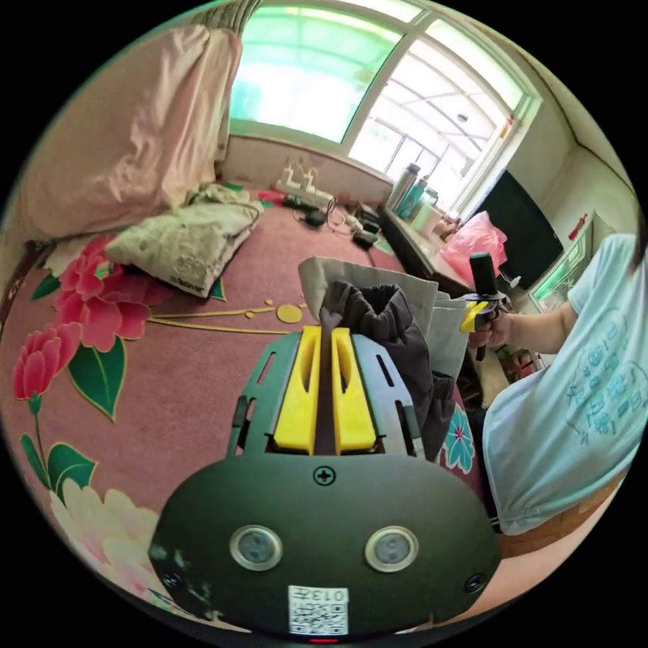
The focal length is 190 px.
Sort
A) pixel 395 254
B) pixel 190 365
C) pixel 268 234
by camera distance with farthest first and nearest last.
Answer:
1. pixel 395 254
2. pixel 268 234
3. pixel 190 365

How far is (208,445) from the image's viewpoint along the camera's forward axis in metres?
0.243

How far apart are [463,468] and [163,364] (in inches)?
28.96

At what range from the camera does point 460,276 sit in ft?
2.584

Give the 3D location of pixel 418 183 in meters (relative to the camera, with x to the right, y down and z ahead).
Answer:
(0.604, -0.976, 0.966)

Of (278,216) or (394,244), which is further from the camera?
(394,244)

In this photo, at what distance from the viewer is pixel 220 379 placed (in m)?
0.316

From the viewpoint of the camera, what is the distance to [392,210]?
112.8cm

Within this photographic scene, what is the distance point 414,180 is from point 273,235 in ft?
3.349

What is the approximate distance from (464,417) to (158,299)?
35.00 inches

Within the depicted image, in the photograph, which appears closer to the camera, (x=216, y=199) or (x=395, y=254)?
(x=216, y=199)

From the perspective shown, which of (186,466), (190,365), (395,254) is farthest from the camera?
(395,254)

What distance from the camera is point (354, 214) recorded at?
105.7 cm

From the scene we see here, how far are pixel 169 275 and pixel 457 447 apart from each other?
0.825 m

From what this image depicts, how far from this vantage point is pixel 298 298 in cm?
49.2

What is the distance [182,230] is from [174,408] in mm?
403

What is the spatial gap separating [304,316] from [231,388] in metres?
0.236

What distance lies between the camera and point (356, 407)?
2.91 inches

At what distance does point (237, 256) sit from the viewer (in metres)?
0.515

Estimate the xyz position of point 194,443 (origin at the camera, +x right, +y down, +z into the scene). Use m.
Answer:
(-0.224, 0.191, 0.235)

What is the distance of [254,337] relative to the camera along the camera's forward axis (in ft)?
1.273

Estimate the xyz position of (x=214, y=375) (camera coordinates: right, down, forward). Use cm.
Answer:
(-21.4, 8.8, 31.6)
